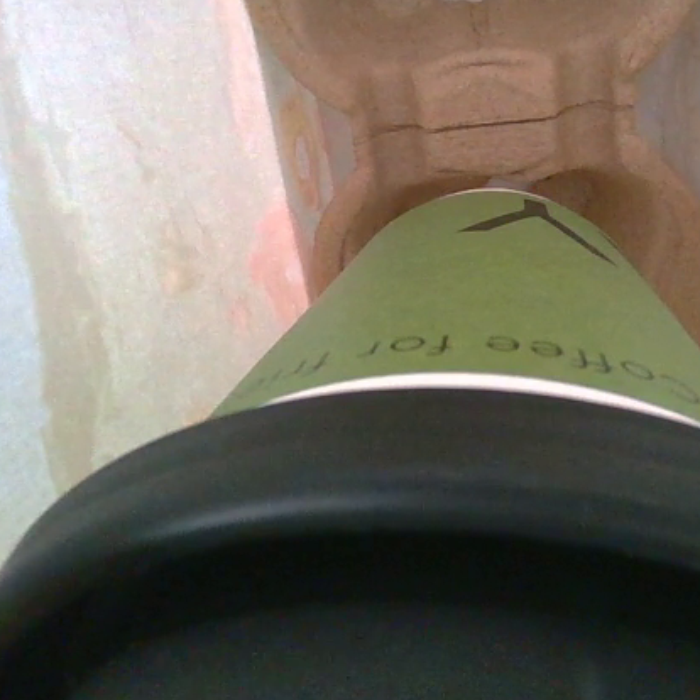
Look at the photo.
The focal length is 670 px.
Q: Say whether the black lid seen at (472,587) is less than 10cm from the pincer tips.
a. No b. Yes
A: b. Yes
